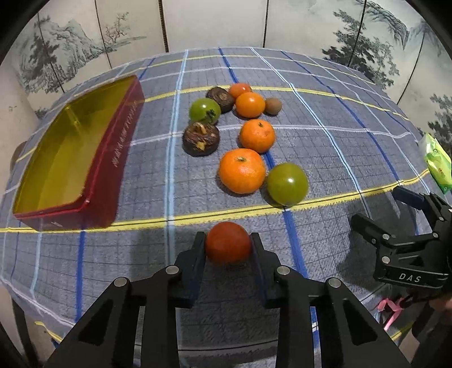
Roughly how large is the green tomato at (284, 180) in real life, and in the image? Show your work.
True size: about 3.6 cm
Edge pixels: (274, 166), (300, 202)
Apparent size = sqrt((300 - 274)^2 + (202 - 166)^2) = 44 px
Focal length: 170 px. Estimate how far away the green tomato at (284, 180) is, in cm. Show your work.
Distance = focal length * true size / apparent size = 170 * 3.6 / 44 = 13.9 cm
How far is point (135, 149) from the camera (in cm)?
18.8
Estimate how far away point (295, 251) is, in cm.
13.0
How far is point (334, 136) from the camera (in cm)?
20.3
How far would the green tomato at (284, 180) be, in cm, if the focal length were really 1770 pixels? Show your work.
Distance = focal length * true size / apparent size = 1770 * 3.6 / 44 = 144.8 cm
